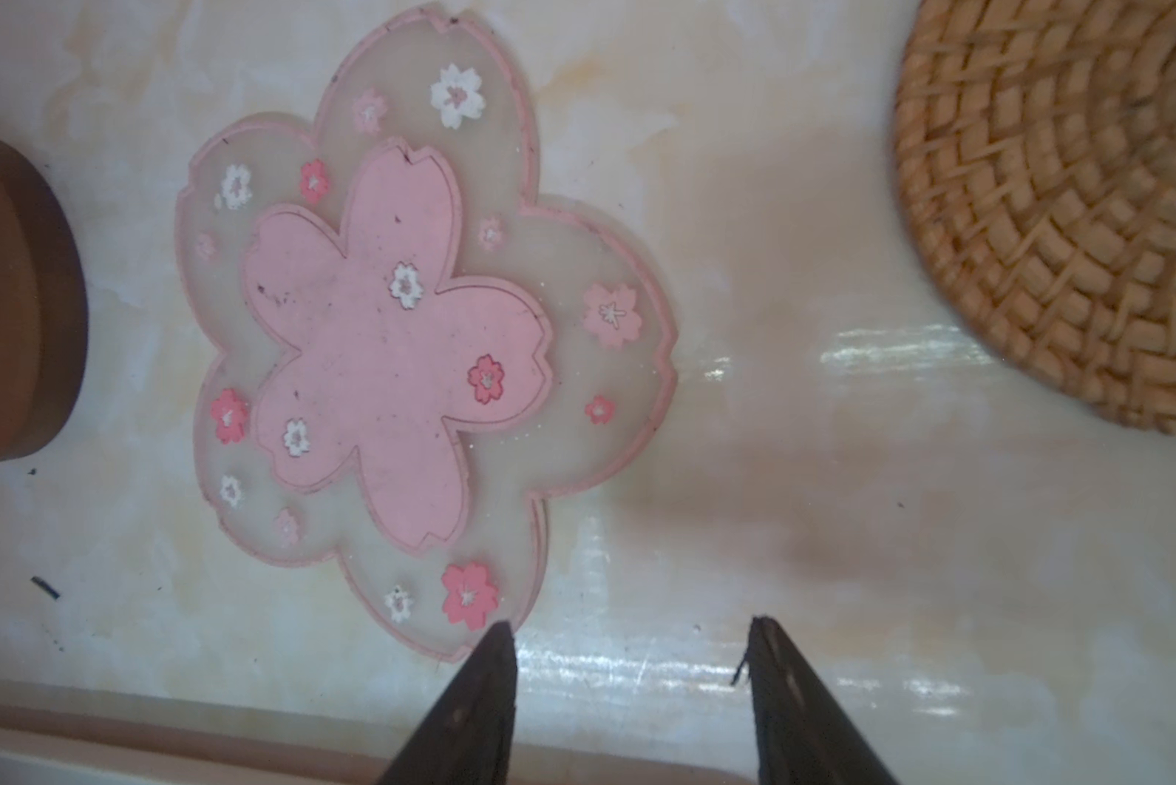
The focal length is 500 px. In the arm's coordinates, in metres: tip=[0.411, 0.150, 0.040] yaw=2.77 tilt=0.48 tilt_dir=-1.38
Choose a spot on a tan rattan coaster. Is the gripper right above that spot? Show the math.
Tan rattan coaster: at (1114, 115)
Going straight down, the gripper lands at: (657, 590)
Error right in the picture ≈ 0.081 m
Error up in the picture ≈ 0.093 m
Picture right, in the arm's axes = (cos(yaw), sin(yaw)) = (cos(2.77), sin(2.77)) = (-0.932, 0.363)
Picture up, in the arm's axes = (-sin(yaw), cos(yaw)) = (-0.363, -0.932)
Move = error right × picture right + error up × picture up = 0.081 × (-0.932, 0.363) + 0.093 × (-0.363, -0.932) = (-0.109, -0.057) m
New position = tip + move = (0.411, 0.150) + (-0.109, -0.057) = (0.302, 0.093) m
Length of the move = √((-0.109)² + (-0.057)²) = 0.123 m
Lined up (within 0.02 m)? 0.123 ≥ 0.02, so no
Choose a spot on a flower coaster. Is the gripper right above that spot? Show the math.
Flower coaster: at (439, 331)
Going straight down, the gripper lands at: (657, 590)
Error right in the picture ≈ -0.058 m
Error up in the picture ≈ 0.058 m
Picture right, in the arm's axes = (cos(yaw), sin(yaw)) = (cos(2.77), sin(2.77)) = (-0.932, 0.363)
Picture up, in the arm's axes = (-sin(yaw), cos(yaw)) = (-0.363, -0.932)
Move = error right × picture right + error up × picture up = -0.058 × (-0.932, 0.363) + 0.058 × (-0.363, -0.932) = (0.033, -0.075) m
New position = tip + move = (0.411, 0.150) + (0.033, -0.075) = (0.444, 0.075) m
Length of the move = √(0.033² + (-0.075)²) = 0.082 m
Lined up (within 0.02 m)? 0.082 ≥ 0.02, so no
